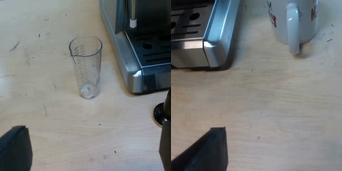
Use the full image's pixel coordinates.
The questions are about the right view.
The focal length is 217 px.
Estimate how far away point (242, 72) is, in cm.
35.8
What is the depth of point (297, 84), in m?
0.332
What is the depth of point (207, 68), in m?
0.374
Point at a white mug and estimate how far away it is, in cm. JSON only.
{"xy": [294, 21], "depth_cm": 29.8}
